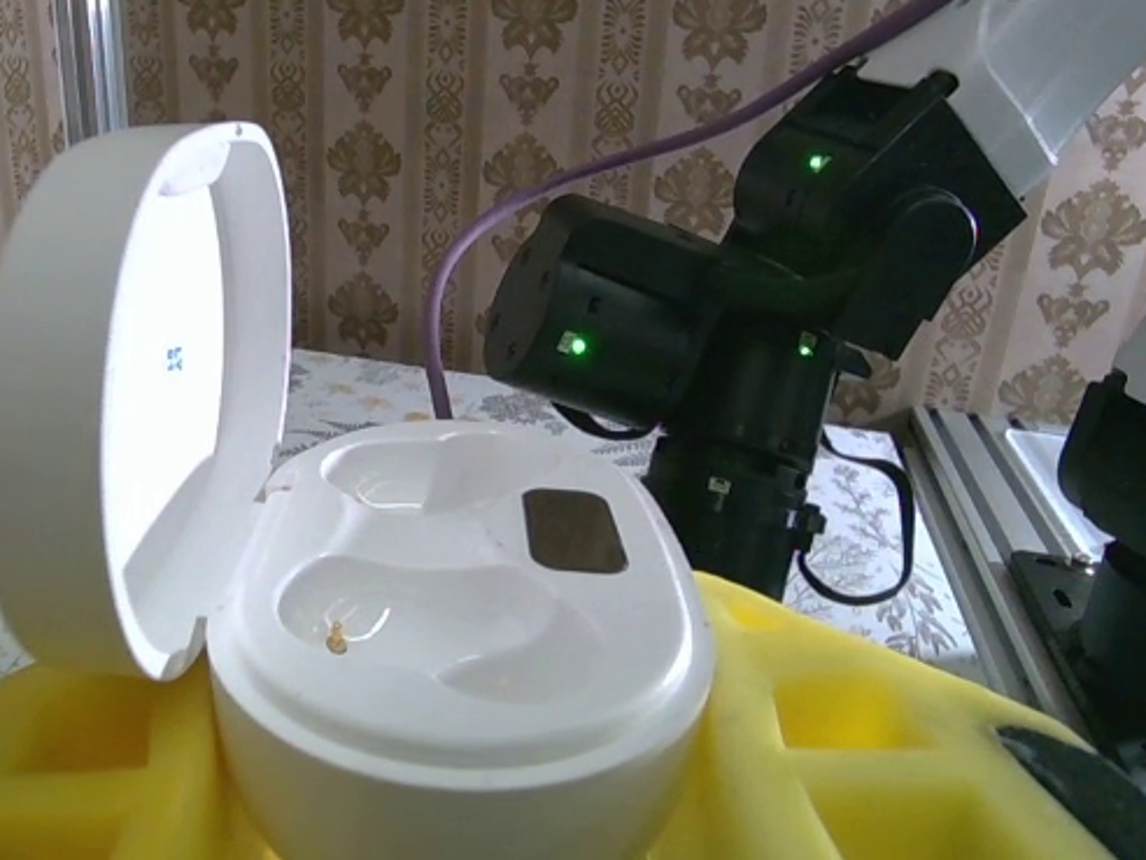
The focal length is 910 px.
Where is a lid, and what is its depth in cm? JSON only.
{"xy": [126, 259], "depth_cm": 6.6}
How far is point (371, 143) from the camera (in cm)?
78.1
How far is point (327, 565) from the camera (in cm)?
8.2
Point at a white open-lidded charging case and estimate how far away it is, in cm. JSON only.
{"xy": [448, 621], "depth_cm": 7.6}
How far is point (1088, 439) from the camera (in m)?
0.41
